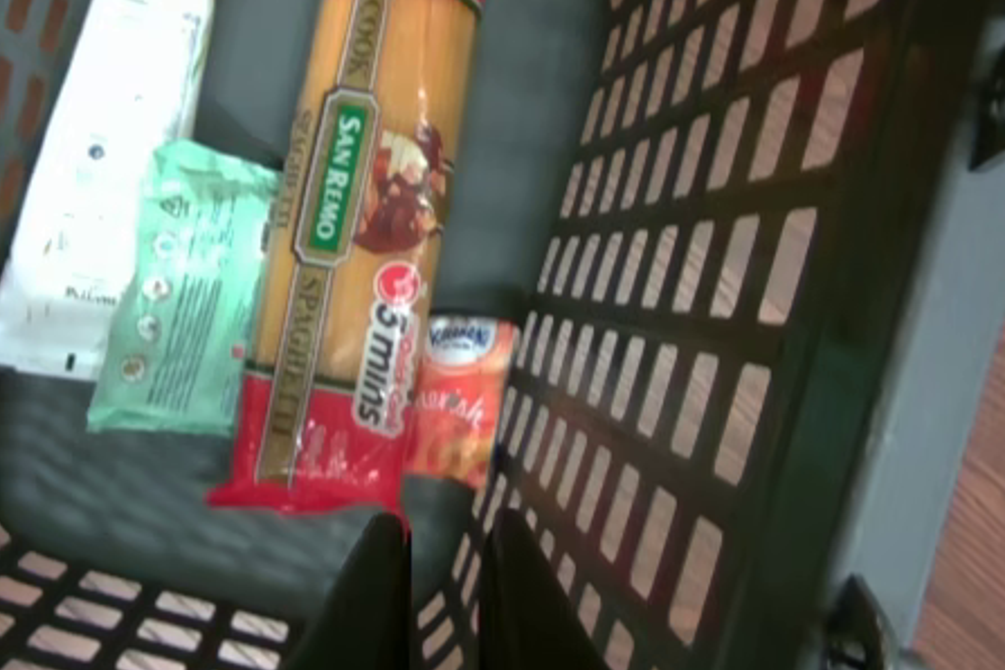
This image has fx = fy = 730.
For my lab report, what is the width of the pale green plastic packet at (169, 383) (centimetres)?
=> Maybe 5.4 centimetres.
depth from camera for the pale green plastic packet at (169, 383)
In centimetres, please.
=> The depth is 32.1 centimetres.
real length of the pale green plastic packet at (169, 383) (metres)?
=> That's around 0.125 metres.
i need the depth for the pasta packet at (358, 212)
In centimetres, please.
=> Depth: 32.1 centimetres.
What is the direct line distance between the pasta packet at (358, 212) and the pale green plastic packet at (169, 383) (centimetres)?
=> They're about 11.2 centimetres apart.
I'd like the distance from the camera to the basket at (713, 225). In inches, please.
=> Looks like 7.8 inches.
